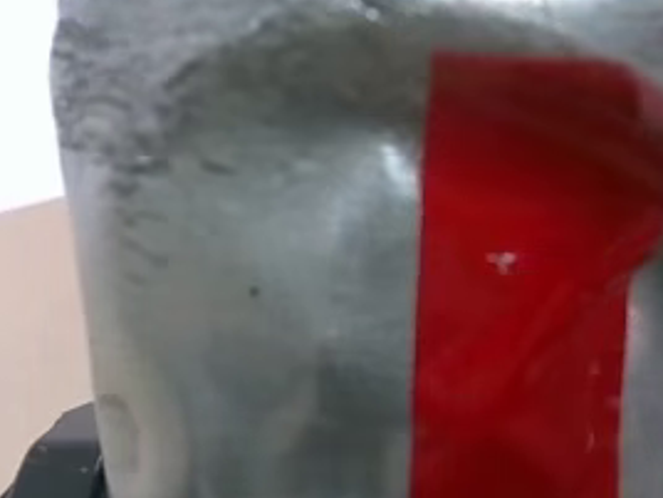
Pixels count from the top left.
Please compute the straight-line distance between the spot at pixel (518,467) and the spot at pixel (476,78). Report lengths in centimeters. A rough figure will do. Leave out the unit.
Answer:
2
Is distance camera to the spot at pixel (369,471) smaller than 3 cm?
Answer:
no
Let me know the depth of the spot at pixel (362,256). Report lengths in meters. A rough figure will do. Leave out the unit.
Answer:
0.06
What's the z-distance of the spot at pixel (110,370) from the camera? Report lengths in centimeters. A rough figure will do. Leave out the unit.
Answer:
6
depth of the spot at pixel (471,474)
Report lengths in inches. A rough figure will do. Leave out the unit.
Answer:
2
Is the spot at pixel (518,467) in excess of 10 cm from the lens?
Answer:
no
